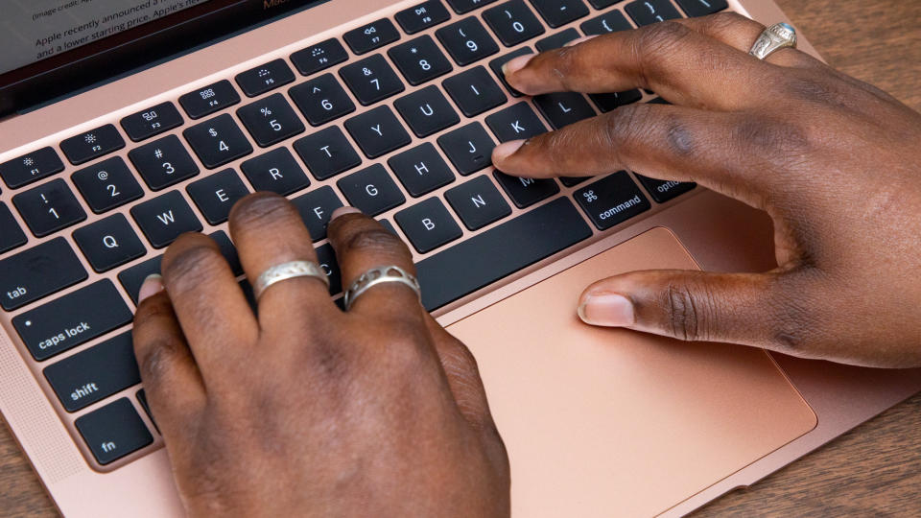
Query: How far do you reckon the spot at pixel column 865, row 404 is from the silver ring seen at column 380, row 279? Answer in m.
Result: 0.189 meters
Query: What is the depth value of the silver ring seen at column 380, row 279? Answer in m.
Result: 0.408 meters
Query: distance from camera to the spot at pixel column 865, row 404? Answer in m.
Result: 0.470 meters
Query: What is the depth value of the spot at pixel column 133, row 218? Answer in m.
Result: 0.452 meters
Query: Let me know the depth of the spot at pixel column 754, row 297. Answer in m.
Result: 0.443 meters
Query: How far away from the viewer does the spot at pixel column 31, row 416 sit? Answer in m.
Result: 0.422 meters
